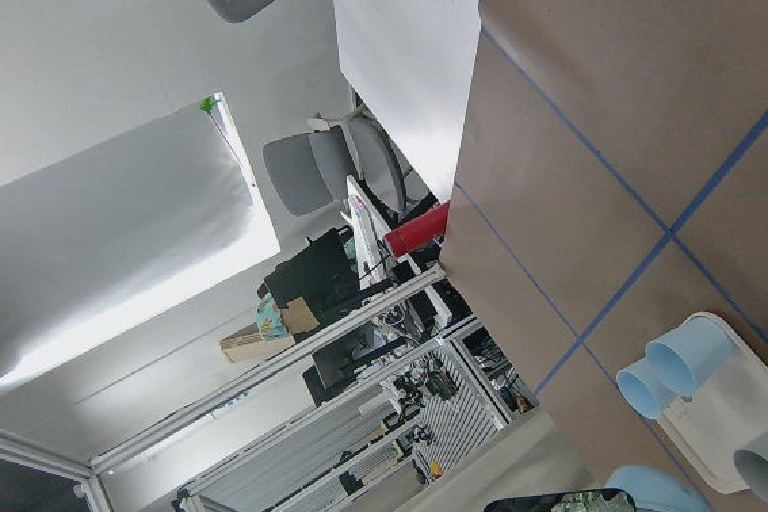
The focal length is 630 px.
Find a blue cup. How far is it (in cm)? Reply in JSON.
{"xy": [691, 351], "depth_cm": 73.0}
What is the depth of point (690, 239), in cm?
74.0
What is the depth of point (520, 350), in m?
1.400
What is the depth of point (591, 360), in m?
1.124
